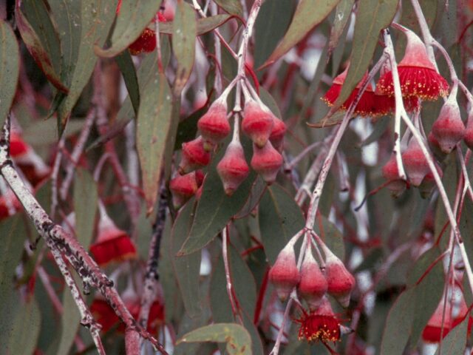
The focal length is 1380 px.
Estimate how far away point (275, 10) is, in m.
0.945
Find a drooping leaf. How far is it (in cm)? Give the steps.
Pixel: (153, 132)
Edge pixels: (148, 209), (156, 66)
Size in the image = √((156 - 148)² + (209 - 66)²) = 143 px
Physical size ≈ 6.6 cm
Distance = focal length · physical size / size in the image = 1380 · 6.6 / 143 = 63.7 cm
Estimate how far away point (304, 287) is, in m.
0.667
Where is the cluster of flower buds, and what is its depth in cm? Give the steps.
Pixel: (233, 151)
Edge pixels: (171, 188), (275, 116)
Size in the image = √((275 - 171)² + (188 - 116)²) = 126 px
Physical size ≈ 6.2 cm
Distance = focal length · physical size / size in the image = 1380 · 6.2 / 126 = 67.9 cm
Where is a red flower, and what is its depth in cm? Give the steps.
Pixel: (415, 74)
Edge pixels: (405, 32), (430, 99)
Size in the image = √((430 - 405)² + (99 - 32)²) = 72 px
Physical size ≈ 3.7 cm
Distance = focal length · physical size / size in the image = 1380 · 3.7 / 72 = 70.9 cm
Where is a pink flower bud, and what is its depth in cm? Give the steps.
Pixel: (312, 282)
Edge pixels: (308, 250), (314, 309)
Size in the image = √((314 - 308)² + (309 - 250)²) = 59 px
Physical size ≈ 2.9 cm
Distance = focal length · physical size / size in the image = 1380 · 2.9 / 59 = 67.8 cm
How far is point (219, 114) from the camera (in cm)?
66.4
